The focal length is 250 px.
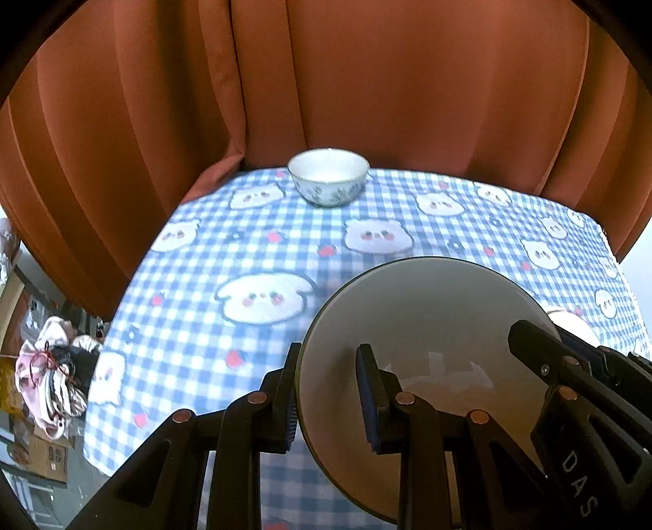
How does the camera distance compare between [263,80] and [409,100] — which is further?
[409,100]

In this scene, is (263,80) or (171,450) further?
(263,80)

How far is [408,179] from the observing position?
46.6 centimetres

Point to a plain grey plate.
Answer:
[424,310]

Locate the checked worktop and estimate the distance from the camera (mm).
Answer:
[253, 261], 327 mm

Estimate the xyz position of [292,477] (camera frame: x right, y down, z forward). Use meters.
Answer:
(-0.032, 0.172, 0.175)

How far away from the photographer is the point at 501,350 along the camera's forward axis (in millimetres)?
110

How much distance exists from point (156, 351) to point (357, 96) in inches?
19.69

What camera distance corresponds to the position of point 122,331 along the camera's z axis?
25.4 centimetres

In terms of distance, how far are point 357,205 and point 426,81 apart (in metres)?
0.278

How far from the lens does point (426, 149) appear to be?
436 mm

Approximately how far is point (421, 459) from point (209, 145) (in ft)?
2.073

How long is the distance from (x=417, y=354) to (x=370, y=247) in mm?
230

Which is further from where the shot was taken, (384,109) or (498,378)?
(384,109)

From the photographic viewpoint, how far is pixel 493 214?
0.410 m

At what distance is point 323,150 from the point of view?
1.277ft

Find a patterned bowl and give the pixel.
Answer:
(328,176)

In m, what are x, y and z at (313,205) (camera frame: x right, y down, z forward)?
(-0.026, -0.133, 0.403)

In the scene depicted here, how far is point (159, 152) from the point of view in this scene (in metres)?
0.374

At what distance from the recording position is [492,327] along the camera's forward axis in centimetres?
11.3
